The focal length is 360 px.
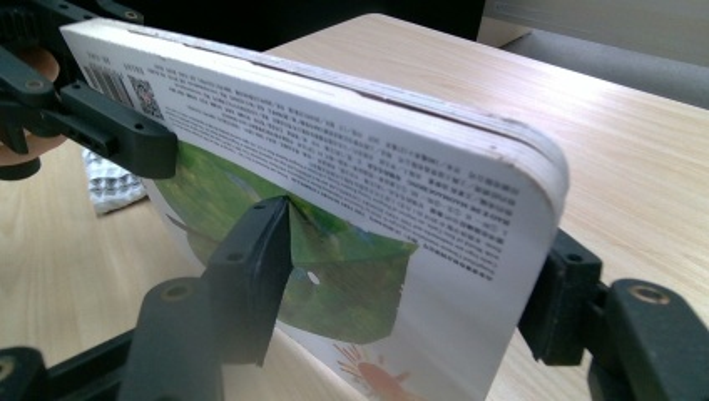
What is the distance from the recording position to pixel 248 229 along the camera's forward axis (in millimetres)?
80

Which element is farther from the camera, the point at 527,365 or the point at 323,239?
the point at 527,365

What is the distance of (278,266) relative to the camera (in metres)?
0.086

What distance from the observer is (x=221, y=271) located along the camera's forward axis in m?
0.067

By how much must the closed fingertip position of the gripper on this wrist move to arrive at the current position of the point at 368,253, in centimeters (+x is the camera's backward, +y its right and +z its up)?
(2.2, -0.5, -0.5)

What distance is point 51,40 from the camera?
16.1cm

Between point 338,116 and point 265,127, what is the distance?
24 millimetres

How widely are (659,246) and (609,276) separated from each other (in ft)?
0.142

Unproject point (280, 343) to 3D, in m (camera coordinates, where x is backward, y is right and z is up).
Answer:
(-0.205, -0.041, -0.080)

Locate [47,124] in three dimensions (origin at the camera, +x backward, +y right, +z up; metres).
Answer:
(-0.132, -0.112, 0.028)

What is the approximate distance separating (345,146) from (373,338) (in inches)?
3.04

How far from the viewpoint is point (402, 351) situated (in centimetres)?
11.4

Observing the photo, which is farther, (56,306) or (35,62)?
(56,306)

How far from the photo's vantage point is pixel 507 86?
376 mm

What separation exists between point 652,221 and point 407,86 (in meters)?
0.256

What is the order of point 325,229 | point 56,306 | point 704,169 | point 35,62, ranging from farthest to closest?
point 704,169 → point 56,306 → point 35,62 → point 325,229

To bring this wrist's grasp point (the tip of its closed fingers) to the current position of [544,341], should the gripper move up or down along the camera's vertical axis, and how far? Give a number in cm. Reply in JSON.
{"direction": "down", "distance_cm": 2.2}

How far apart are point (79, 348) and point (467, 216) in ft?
0.833

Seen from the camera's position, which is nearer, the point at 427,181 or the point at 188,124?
the point at 427,181

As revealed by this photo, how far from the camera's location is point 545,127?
1.046 feet

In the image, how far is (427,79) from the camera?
1.330 feet

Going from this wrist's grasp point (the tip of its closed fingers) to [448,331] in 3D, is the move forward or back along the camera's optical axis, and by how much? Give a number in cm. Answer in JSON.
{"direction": "back", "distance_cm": 2.4}

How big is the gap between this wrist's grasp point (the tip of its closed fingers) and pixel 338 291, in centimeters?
2.7

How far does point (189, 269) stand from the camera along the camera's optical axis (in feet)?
0.818

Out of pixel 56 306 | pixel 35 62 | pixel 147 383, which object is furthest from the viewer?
pixel 56 306

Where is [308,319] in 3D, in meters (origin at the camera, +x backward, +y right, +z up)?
(-0.168, -0.021, -0.055)

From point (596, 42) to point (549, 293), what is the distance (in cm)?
188.8
